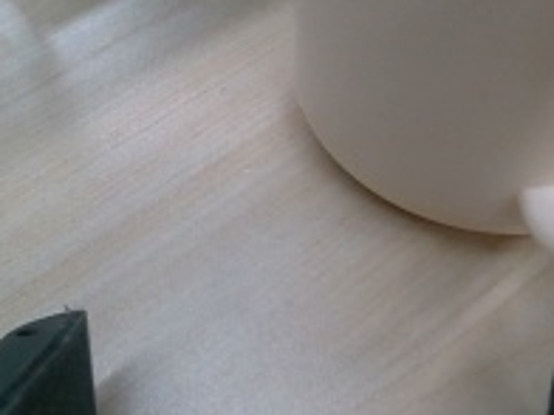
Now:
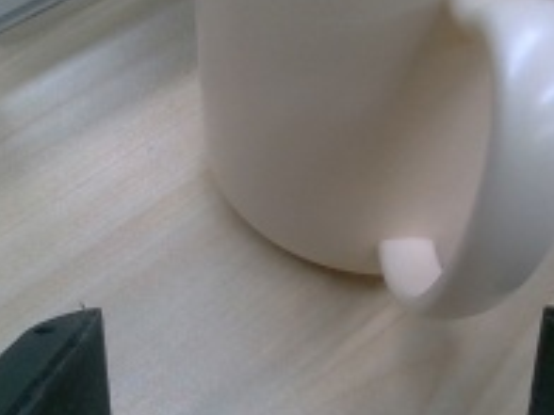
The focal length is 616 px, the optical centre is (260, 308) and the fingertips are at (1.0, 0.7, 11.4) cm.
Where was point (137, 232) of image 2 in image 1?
[213, 182]
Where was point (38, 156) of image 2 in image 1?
[97, 95]
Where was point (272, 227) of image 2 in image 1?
[377, 175]
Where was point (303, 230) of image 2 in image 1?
[424, 176]
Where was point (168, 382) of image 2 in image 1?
[257, 355]
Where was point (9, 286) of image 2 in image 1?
[67, 241]
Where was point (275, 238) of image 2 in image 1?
[379, 189]
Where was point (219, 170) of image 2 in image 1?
[311, 109]
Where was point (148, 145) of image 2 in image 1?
[221, 85]
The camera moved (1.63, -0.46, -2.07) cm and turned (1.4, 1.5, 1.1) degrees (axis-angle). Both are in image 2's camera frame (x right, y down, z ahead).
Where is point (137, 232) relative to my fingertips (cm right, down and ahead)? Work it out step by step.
Same point in image 1: (213, 182)
Lens distortion: small
With the camera's turn undone = (213, 182) rotated by (-1.4, -1.5, -1.1) degrees = (195, 198)
Shift in x = 195 - 137 = 58 px
Pixels from centre = 195 - 260 = -65 px
Depth = (focal length * move right - pixels from centre * move ahead) / shift = (616 * 1.63 - (-65) * (-2.07)) / 58 = (1004.08 - 134.55) / 58 = 869.53 / 58 = 15.0 cm
Right of the camera = (x - centre x) * depth / focal length = (137 - 260) * 15.0 / 616 = -3.0 cm
Down from the camera = (y - centre y) * depth / focal length = (232 - 308) * 15.0 / 616 = -1.9 cm
Offset = (right, down, depth) - fingertips = (-3.0, -1.9, 15.0) - (1.0, 0.7, 11.4) = (-4.0, -2.6, 3.6) cm
Is that point where the fingertips would close? no
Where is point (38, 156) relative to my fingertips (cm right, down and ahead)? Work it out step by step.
Same point in image 1: (97, 95)
Lens distortion: small
With the camera's turn undone = (97, 95) rotated by (-1.4, -1.5, -1.1) degrees = (77, 114)
Shift in y = 114 - 156 = -42 px
Pixels from centre = 114 - 308 = -194 px
Depth = (focal length * move down - pixels from centre * move ahead) / shift = (616 * (-0.46) - (-194) * (-2.07)) / (-42) = (-283.36 - 401.58) / (-42) = -684.94 / (-42) = 16.3 cm
Right of the camera = (x - centre x) * depth / focal length = (38 - 260) * 16.3 / 616 = -5.9 cm
Down from the camera = (y - centre y) * depth / focal length = (156 - 308) * 16.3 / 616 = -4.0 cm
Offset = (right, down, depth) - fingertips = (-5.9, -4.0, 16.3) - (1.0, 0.7, 11.4) = (-6.9, -4.7, 4.9) cm
Is that point where the fingertips would close? no
